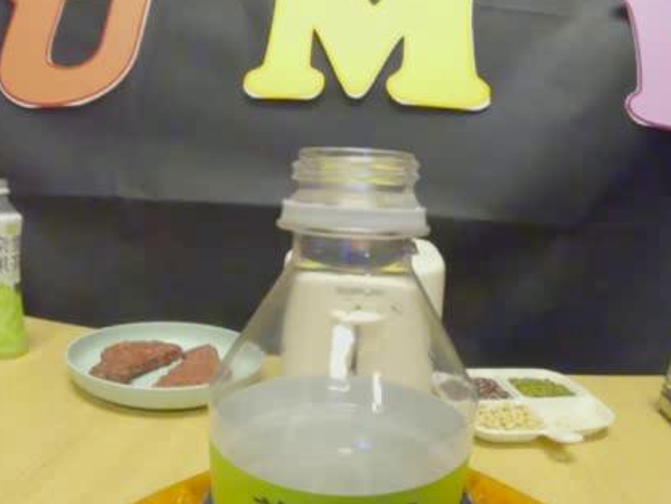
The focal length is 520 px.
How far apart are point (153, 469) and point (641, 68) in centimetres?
82.1

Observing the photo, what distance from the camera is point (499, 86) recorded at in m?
0.659

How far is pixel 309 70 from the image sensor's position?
68.4 centimetres

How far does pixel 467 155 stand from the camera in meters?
0.666

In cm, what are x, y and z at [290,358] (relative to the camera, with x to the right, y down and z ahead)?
(-0.9, 2.5, 10.5)

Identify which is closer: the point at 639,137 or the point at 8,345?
the point at 8,345

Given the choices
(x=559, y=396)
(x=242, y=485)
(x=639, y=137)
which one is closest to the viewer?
(x=242, y=485)

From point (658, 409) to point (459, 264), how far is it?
33.6 centimetres

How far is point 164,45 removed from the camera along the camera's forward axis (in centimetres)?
69.4

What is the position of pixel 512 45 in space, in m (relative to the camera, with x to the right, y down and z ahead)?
(0.250, -0.339, 0.654)

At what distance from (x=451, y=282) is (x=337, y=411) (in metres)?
0.599

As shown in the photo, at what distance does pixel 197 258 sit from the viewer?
2.309 feet

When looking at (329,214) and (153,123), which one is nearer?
(329,214)

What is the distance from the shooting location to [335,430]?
9.6 cm

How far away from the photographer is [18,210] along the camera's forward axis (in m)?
0.717

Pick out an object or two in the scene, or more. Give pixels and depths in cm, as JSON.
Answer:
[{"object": "bottle", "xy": [340, 503], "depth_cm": 9.0}, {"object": "plate", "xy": [135, 396], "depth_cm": 39.8}, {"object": "divided dish", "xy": [543, 401], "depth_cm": 45.1}]

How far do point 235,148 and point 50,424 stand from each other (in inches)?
18.71

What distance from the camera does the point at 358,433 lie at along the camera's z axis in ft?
0.314
